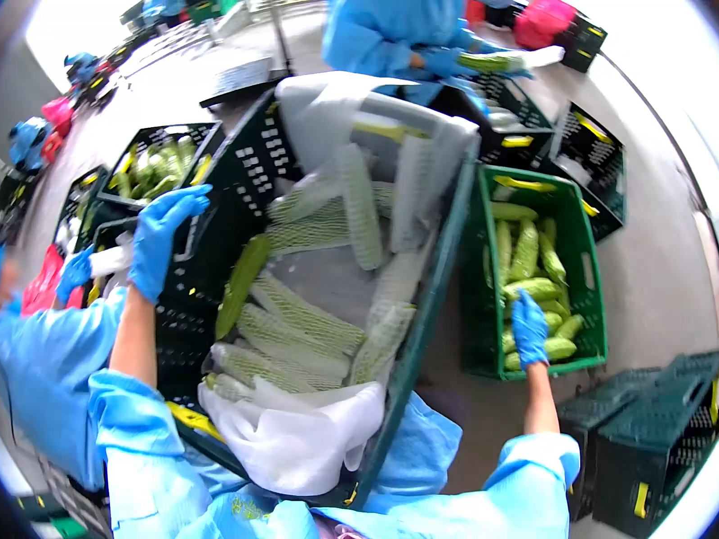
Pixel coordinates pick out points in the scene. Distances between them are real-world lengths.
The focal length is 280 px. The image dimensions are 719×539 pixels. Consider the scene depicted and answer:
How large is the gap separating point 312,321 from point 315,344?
1.84 inches

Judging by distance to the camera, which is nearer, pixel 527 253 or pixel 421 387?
pixel 527 253

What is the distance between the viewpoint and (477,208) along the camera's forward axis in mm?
794

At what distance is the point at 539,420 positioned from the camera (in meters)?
0.362

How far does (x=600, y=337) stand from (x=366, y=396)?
0.741 m

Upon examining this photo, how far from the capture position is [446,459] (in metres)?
0.370

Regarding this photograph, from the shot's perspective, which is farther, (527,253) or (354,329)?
(527,253)

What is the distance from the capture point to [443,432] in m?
0.382

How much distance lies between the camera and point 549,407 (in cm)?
36.7

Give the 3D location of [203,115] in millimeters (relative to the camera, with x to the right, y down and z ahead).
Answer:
(-962, -937, 1301)

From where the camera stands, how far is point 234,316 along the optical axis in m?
0.535

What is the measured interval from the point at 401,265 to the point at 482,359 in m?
0.384

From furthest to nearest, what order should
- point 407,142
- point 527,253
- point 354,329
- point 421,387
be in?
point 421,387 → point 527,253 → point 354,329 → point 407,142

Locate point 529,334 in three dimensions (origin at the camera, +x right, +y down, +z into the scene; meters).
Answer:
(0.330, 0.126, 0.456)

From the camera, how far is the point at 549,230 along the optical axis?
81.0 centimetres

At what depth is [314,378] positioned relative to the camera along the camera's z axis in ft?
1.699

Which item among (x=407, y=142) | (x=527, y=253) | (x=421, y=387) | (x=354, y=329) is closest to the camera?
(x=407, y=142)

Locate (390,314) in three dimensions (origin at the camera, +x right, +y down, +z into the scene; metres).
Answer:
(0.057, 0.084, 0.506)

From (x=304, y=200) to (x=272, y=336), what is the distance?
0.954 ft

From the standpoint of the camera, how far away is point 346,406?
32.7cm

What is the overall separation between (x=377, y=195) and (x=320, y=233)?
0.153 meters

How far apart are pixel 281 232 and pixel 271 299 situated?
0.152 m
